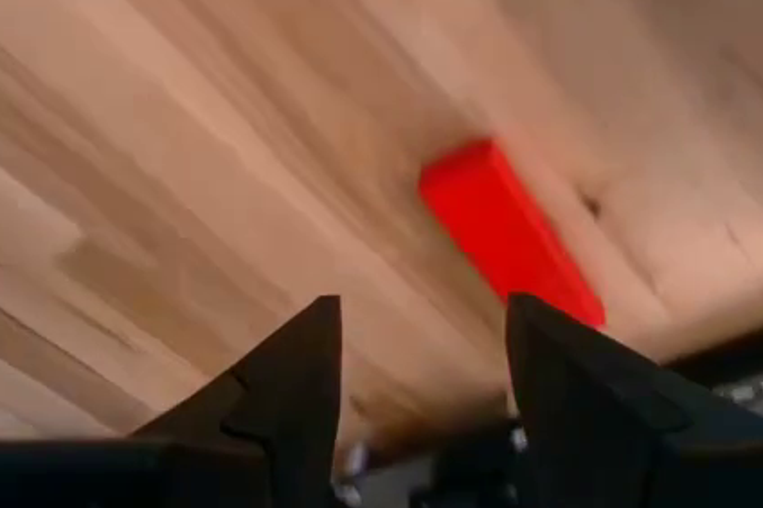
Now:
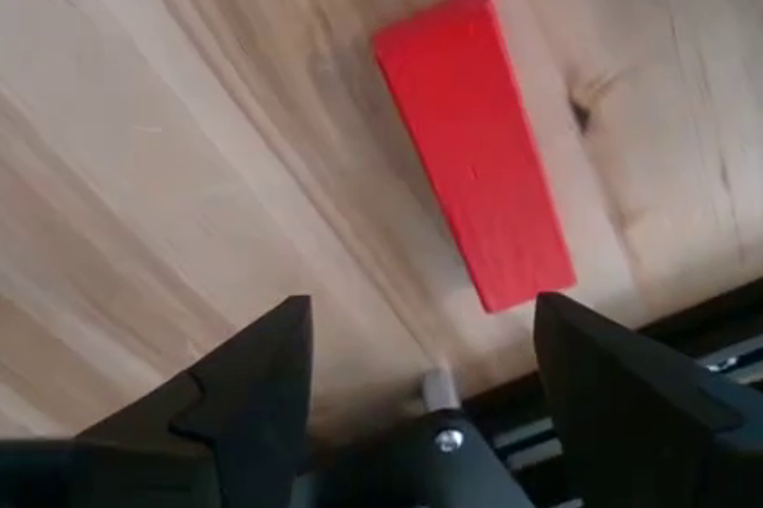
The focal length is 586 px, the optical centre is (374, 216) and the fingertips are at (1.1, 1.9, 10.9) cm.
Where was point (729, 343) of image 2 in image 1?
[758, 370]
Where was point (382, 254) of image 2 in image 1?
[457, 306]
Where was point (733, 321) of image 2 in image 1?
[761, 353]
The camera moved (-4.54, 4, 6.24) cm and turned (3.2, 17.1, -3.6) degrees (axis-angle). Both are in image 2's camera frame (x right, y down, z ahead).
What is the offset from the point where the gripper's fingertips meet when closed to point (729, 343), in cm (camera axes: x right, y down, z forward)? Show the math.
In image 1: (758, 370)
Lens distortion: small
With the camera's turn undone = (758, 370) rotated by (-3.2, -17.1, 3.6) degrees = (538, 400)
Parallax in x = 538 - 729 = -191 px
Pixels from centre = 538 - 374 = 164 px
Depth = (focal length × move right - pixels from centre × move ahead) / parallax = (586 × (-4.54) - 164 × 6.24) / (-191) = (-2660.44 - 1023.36) / (-191) = -3683.8 / (-191) = 19.3 cm
Right of the camera = (x - centre x) × depth / focal length = (729 - 374) × 19.3 / 586 = 11.7 cm
Down from the camera = (y - centre y) × depth / focal length = (343 - 216) × 19.3 / 586 = 4.2 cm
Offset = (right, down, depth) - fingertips = (11.7, 4.2, 19.3) - (1.1, 1.9, 10.9) = (10.6, 2.3, 8.4) cm
Is that point where the fingertips would close? no
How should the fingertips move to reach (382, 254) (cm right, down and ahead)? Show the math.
In image 1: (457, 306)
Lens distortion: small
With the camera's turn undone = (457, 306) rotated by (-3.2, -17.1, 3.6) degrees = (274, 340)
Parallax in x = 274 - 382 = -108 px
Pixels from centre = 274 - 374 = -100 px
Depth = (focal length × move right - pixels from centre × move ahead) / parallax = (586 × (-4.54) - (-100) × 6.24) / (-108) = (-2660.44 - (-624)) / (-108) = -2036.44 / (-108) = 18.9 cm
Right of the camera = (x - centre x) × depth / focal length = (382 - 374) × 18.9 / 586 = 0.3 cm
Down from the camera = (y - centre y) × depth / focal length = (254 - 216) × 18.9 / 586 = 1.2 cm
Offset = (right, down, depth) - fingertips = (0.3, 1.2, 18.9) - (1.1, 1.9, 10.9) = (-0.8, -0.7, 8.0) cm
Is that point where the fingertips would close? no
